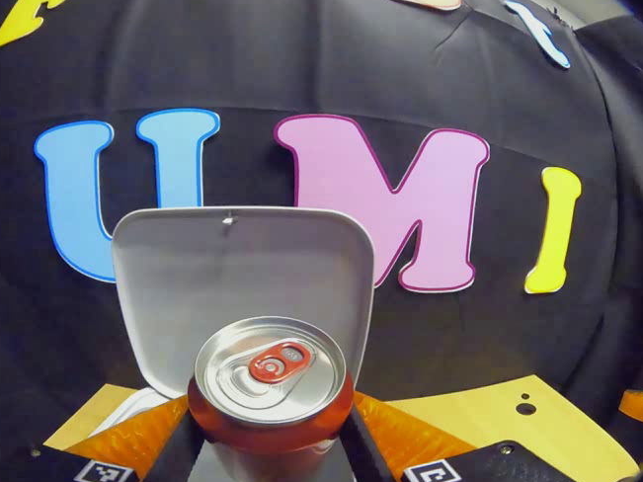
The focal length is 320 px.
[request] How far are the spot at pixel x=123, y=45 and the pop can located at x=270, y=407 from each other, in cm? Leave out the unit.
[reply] 60.4
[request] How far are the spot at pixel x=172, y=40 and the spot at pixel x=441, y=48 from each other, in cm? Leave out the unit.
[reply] 47.0
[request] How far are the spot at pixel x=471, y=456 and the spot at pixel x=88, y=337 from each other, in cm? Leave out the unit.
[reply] 65.3
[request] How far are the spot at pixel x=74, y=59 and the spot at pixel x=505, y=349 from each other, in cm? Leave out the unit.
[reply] 109.0
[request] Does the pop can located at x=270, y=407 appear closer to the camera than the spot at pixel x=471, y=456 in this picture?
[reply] no
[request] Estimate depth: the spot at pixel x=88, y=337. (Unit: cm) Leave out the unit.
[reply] 46.5
